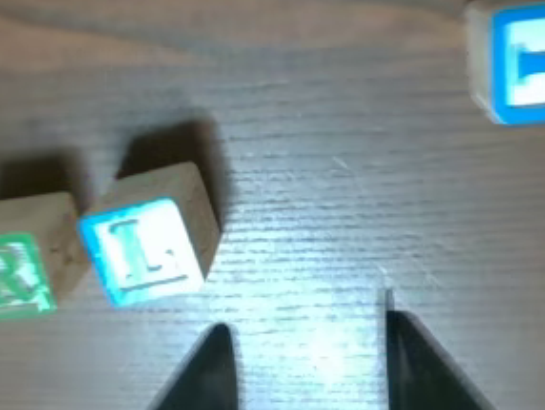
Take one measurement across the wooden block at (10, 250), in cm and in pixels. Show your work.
Physical span ≈ 3.9 cm
Edge pixels: (2, 200), (22, 317)
Span in the image = sqrt((22 - 2)^2 + (317 - 200)^2) = 119 px
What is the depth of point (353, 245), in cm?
20.6
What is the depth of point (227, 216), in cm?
20.6
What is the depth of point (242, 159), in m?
0.199
